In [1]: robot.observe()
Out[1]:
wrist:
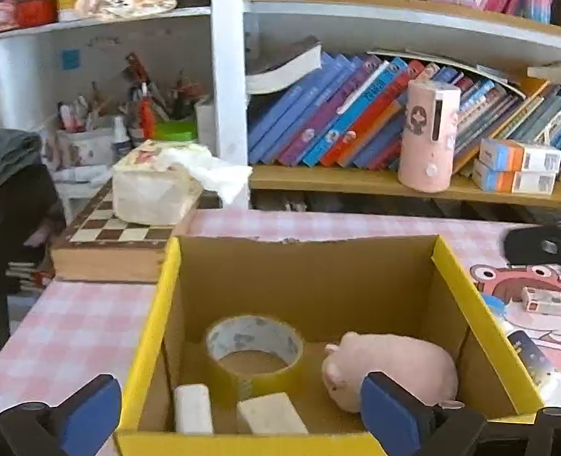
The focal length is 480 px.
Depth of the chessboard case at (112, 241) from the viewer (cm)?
53.9
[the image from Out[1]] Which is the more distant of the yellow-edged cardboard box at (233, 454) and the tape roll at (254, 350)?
tape roll
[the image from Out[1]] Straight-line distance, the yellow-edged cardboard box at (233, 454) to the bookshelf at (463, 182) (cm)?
67.2
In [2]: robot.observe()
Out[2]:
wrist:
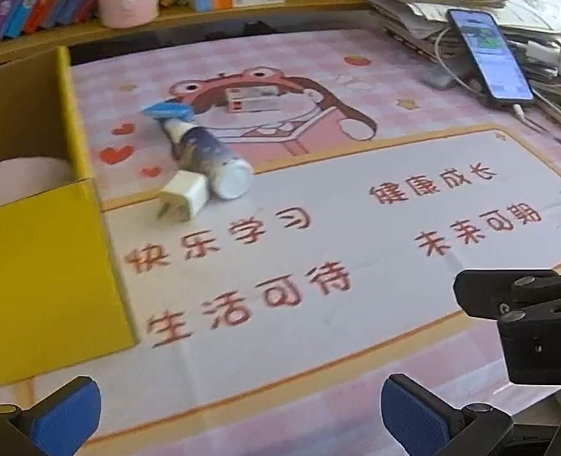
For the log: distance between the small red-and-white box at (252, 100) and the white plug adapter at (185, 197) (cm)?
21.1
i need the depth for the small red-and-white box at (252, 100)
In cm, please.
50.8
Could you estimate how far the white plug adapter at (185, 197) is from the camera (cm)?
33.6
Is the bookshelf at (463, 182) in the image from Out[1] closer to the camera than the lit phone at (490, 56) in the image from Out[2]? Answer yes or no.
No
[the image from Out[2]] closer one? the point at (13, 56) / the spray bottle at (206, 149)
spray bottle at (206, 149)
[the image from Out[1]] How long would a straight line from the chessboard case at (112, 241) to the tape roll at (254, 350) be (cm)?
22.4
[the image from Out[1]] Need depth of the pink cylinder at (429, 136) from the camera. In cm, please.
67.9
